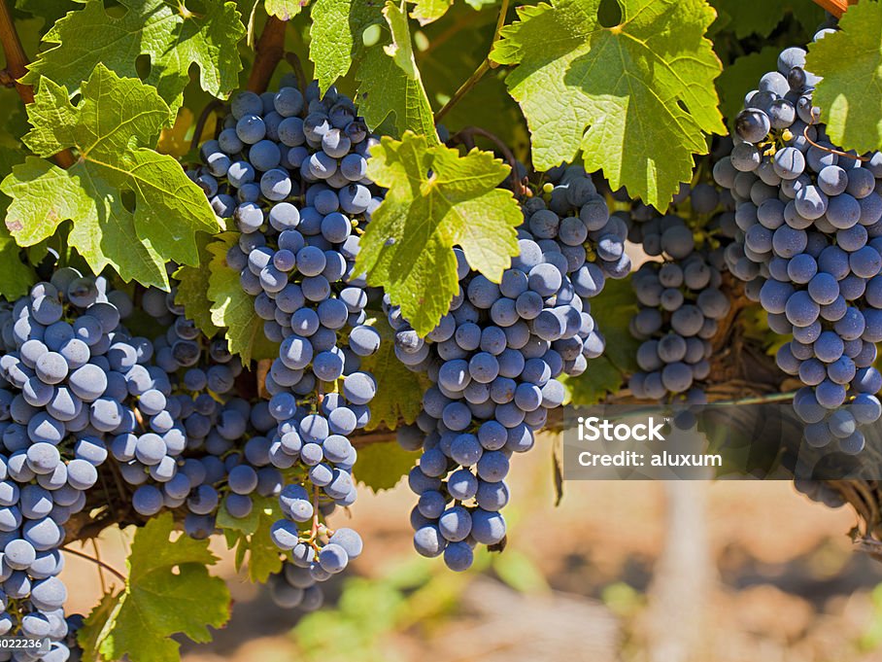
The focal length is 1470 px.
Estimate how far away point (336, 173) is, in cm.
60.2
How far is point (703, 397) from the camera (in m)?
0.704
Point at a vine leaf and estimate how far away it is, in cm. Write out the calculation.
Pixel: (107, 180)
Edge pixels: (38, 90), (167, 288)
Span in the image = sqrt((167 - 38)^2 + (288 - 90)^2) = 236 px
Physical span: about 9.4 cm
Distance from the camera = focal length * physical span / span in the image = 1470 * 9.4 / 236 = 58.6 cm
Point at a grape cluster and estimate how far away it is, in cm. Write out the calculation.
Pixel: (304, 300)
Edge pixels: (288, 82), (316, 599)
Span in the image = sqrt((316 - 288)^2 + (599 - 82)^2) = 518 px
Physical span: about 21.3 cm
Distance from the camera = focal length * physical span / span in the image = 1470 * 21.3 / 518 = 60.4 cm
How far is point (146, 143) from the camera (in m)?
0.588
